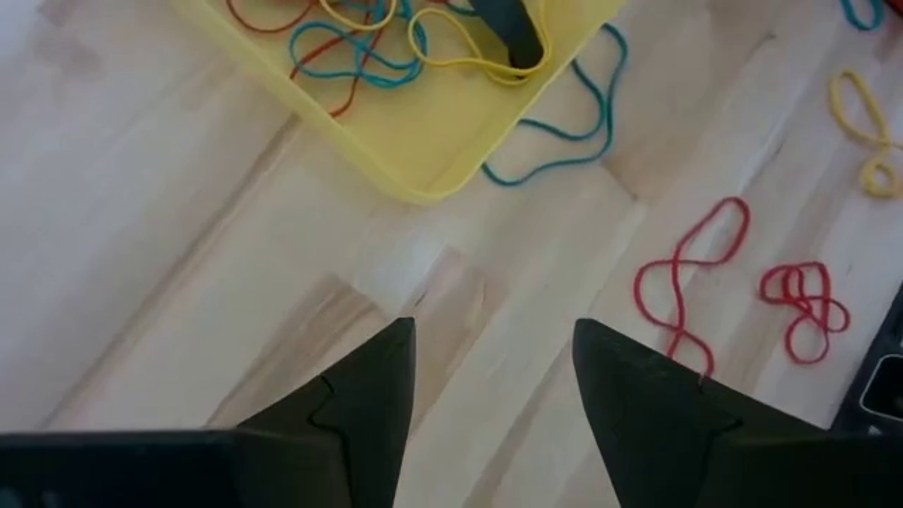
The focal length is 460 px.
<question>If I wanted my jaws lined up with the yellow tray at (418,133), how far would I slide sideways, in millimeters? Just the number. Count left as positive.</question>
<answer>+30</answer>
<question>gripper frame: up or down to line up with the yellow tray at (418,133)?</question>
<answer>up</answer>
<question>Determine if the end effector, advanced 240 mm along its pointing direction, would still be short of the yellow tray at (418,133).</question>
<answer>No.</answer>
